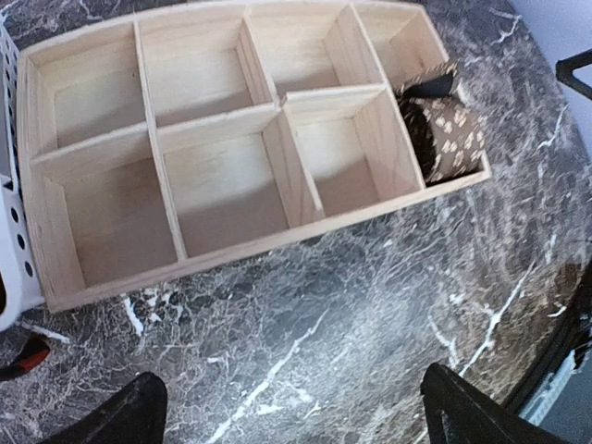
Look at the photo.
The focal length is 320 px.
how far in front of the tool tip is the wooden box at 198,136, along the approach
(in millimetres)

129

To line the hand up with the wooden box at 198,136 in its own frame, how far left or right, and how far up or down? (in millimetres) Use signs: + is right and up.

-59, 60

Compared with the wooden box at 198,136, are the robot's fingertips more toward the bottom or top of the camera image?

bottom

